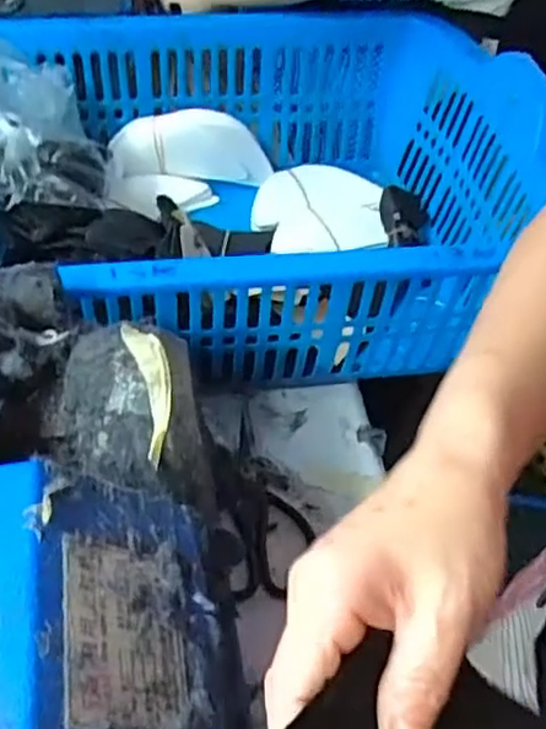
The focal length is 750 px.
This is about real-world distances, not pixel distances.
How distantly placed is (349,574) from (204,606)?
0.13 m

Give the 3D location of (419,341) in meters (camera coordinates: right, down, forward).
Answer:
(0.120, -0.018, 0.629)

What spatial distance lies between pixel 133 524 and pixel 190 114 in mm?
546

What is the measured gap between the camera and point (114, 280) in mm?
502

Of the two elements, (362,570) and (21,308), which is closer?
(362,570)

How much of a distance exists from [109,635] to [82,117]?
24.93 inches

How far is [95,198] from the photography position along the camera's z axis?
68.8cm

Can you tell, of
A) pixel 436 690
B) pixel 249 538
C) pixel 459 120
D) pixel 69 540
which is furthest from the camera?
pixel 459 120

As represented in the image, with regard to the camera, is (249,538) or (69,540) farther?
(249,538)

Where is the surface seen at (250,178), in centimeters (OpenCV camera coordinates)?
(-2.6, -20.8, 85.6)

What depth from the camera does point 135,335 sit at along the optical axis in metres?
0.44

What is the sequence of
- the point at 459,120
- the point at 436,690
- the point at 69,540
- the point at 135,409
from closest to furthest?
the point at 436,690 < the point at 69,540 < the point at 135,409 < the point at 459,120

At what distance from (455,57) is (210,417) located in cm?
44.2

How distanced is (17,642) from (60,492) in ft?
0.23

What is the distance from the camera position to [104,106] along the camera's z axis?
31.08 inches

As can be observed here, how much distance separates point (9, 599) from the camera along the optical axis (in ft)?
0.94

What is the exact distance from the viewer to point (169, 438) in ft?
1.35

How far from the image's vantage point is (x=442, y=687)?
0.24 m

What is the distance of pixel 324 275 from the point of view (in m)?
0.52

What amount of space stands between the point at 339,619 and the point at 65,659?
0.375 feet

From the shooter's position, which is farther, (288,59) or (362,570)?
(288,59)

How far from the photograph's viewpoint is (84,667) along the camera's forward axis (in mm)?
285

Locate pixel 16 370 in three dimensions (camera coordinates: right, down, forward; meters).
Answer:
(-0.139, 0.003, 0.401)
